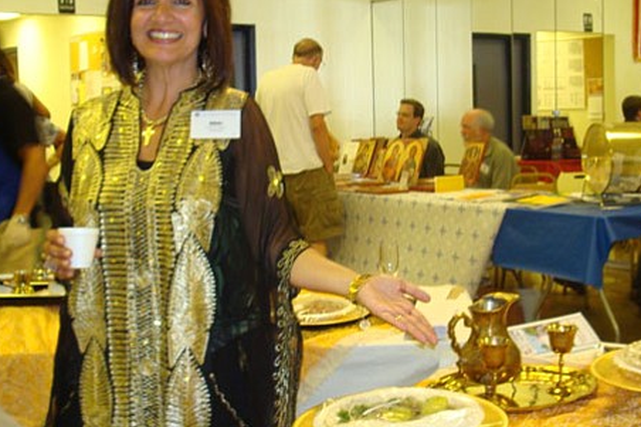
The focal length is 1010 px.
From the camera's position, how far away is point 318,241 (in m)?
6.10

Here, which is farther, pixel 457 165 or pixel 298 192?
pixel 457 165

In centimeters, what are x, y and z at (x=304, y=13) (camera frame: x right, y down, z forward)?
(-17, -205, 1030)

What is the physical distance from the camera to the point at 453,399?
165 cm

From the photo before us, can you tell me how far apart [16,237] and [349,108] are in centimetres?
874

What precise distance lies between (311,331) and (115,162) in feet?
2.91

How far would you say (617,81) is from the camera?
8593 millimetres

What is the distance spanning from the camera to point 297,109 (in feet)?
19.5

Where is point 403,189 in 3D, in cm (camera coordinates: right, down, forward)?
(49, -14, 597)

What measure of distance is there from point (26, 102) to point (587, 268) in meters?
2.50

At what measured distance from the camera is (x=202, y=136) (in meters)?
1.93

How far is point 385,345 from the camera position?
2539mm

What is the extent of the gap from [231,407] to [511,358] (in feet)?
1.73

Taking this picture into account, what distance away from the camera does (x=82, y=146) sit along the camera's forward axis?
1.99 metres

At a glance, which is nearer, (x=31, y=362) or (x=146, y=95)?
(x=146, y=95)

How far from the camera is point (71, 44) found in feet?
30.1

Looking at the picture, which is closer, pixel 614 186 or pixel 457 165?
pixel 614 186

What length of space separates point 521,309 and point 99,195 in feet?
11.1

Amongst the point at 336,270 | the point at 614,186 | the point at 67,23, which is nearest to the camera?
the point at 336,270

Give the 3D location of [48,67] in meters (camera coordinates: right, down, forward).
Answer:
(-2.51, -1.35, 9.41)

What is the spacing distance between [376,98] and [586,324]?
8722 millimetres

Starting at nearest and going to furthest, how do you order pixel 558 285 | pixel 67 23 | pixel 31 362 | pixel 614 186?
1. pixel 31 362
2. pixel 614 186
3. pixel 558 285
4. pixel 67 23

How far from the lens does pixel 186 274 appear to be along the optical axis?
1876 millimetres
